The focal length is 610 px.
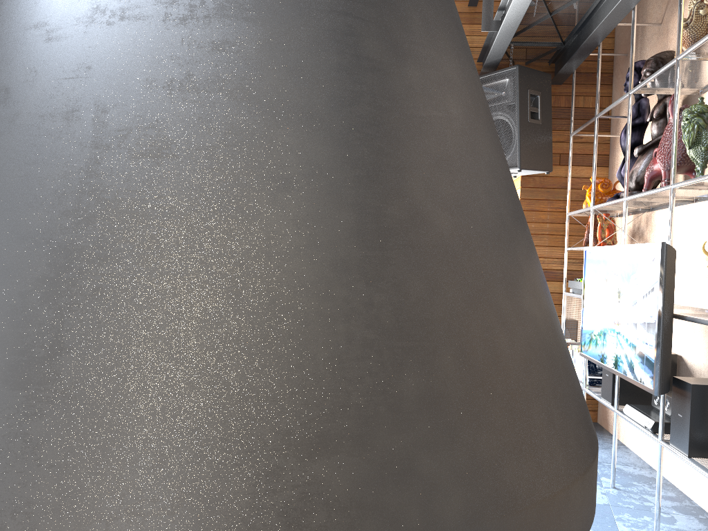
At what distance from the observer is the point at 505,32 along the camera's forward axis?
3678 mm

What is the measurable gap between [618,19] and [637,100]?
52cm

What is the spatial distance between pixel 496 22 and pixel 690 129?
5.41 feet

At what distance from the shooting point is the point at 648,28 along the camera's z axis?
4022 mm

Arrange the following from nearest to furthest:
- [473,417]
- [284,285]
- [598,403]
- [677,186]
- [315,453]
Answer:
1. [315,453]
2. [284,285]
3. [473,417]
4. [677,186]
5. [598,403]

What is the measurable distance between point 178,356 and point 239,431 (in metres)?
0.08

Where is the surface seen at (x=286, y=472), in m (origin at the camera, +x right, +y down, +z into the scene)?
(-0.06, 0.18, 0.52)

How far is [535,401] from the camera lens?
0.69m

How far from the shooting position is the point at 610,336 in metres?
3.09

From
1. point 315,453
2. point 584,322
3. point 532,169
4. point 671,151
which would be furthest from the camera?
point 532,169

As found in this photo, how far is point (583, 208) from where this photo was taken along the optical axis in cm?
402

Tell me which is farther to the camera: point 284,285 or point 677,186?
point 677,186

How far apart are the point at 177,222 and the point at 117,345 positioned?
123mm

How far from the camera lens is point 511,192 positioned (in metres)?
0.85

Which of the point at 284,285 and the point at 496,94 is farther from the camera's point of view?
the point at 496,94

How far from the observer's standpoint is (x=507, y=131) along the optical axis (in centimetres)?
413

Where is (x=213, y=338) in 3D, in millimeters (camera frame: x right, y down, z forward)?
(-123, 65, 539)

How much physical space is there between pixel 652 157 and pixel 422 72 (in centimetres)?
307

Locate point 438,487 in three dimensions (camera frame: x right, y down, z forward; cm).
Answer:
(8, 21, 56)

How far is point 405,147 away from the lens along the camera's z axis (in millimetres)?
681

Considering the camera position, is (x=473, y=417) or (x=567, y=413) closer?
(x=473, y=417)

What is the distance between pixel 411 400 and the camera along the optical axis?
1.90ft

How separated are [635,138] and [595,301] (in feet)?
3.44
